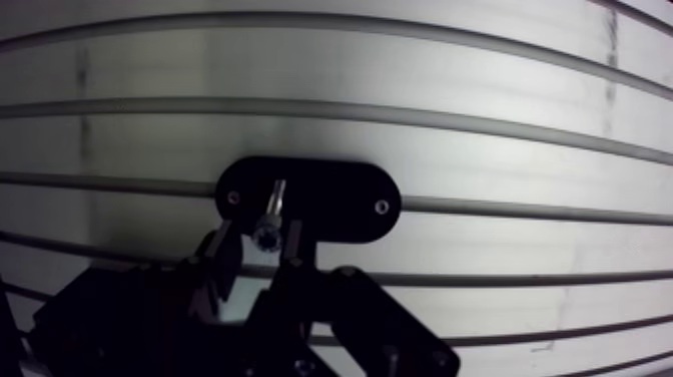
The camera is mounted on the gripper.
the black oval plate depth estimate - 212 millimeters
